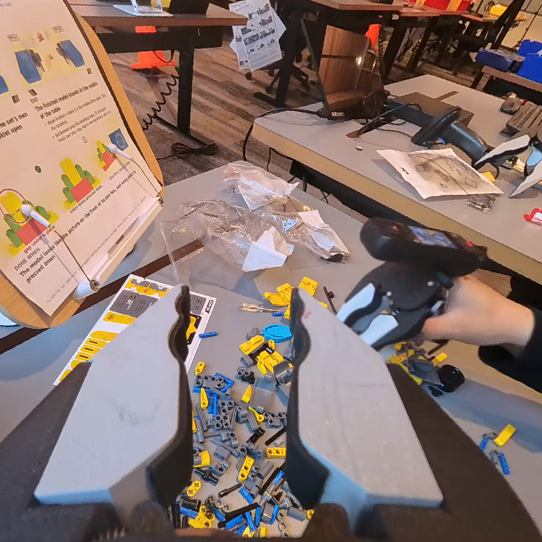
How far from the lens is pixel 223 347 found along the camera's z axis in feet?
1.40

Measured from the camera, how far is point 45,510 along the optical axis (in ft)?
0.17

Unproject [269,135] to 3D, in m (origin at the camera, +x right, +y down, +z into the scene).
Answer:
(-0.010, -0.280, 0.807)

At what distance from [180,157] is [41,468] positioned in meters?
2.42

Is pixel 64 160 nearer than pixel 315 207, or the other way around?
pixel 64 160

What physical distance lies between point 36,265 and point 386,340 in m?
0.35

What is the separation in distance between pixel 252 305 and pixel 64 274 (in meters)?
0.24

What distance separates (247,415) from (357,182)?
527 mm

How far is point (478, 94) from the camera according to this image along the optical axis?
1544 millimetres

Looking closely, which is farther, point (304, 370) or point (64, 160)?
point (64, 160)

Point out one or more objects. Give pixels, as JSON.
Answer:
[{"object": "printed sheet", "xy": [136, 303]}]

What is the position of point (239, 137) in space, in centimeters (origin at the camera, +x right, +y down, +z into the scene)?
(-25.4, -95.0, 273.4)

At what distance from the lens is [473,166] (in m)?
0.85

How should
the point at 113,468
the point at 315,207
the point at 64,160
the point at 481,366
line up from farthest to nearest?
the point at 315,207 → the point at 481,366 → the point at 64,160 → the point at 113,468

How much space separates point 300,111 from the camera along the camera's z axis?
3.057 feet

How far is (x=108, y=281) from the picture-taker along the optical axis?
1.528 ft

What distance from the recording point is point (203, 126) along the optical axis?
2.74m

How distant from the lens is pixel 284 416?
1.195ft
